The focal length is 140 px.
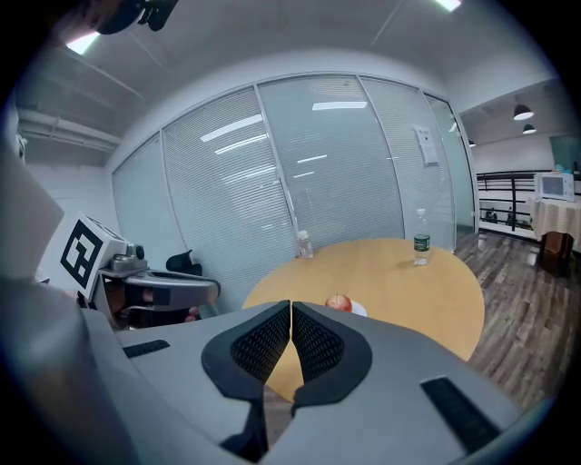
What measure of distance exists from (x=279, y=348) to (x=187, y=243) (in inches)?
55.14

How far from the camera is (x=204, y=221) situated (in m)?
1.079

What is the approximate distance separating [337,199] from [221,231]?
101.1 cm

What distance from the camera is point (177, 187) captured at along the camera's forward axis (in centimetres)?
101.8

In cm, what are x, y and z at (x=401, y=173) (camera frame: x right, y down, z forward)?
(107.7, -58.6, 107.1)

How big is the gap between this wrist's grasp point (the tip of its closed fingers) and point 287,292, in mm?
517

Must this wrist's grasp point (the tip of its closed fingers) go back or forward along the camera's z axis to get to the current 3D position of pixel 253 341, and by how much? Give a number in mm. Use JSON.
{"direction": "back", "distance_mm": 41}

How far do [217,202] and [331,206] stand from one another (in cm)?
96.1

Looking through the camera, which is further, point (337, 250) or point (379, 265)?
point (337, 250)

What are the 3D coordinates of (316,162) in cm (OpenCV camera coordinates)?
(20.1, -57.8, 104.2)

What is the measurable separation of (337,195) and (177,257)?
1495 mm

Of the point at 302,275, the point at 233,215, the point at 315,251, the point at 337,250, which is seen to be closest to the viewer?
the point at 302,275

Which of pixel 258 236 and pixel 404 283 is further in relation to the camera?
pixel 258 236

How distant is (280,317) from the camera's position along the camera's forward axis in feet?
0.306

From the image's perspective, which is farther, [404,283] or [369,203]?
[369,203]

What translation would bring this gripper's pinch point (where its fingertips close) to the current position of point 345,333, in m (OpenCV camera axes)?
(0.035, -0.001, -0.048)

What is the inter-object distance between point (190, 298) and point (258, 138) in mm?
1238

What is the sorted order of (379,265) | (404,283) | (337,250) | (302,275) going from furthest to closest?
(337,250) → (302,275) → (379,265) → (404,283)

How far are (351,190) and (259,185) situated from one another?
2.540 feet

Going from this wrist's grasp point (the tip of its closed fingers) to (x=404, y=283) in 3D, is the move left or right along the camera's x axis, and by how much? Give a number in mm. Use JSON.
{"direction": "right", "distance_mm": 402}

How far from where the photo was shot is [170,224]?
1052 millimetres

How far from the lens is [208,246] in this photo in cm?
111.3

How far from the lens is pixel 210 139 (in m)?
0.973

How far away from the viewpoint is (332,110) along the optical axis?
3.177ft

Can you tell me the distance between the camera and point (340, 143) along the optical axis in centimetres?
102.2

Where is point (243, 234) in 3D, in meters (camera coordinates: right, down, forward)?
(-0.403, 0.018, 1.111)

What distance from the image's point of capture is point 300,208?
1095 mm
